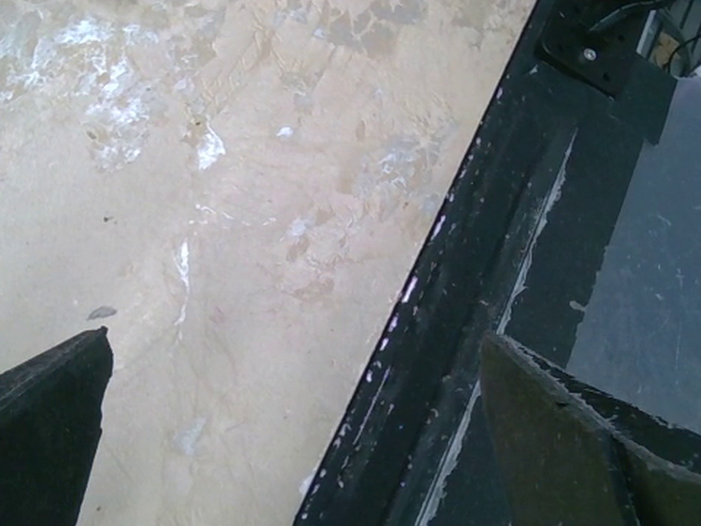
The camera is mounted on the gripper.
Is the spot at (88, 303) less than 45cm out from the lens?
Yes.
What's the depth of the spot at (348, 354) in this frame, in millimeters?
361mm.
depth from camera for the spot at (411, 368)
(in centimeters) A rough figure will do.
37cm.
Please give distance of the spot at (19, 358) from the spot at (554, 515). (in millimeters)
286mm.
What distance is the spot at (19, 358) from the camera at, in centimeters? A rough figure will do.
31cm.
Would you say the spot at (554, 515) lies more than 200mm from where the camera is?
No.
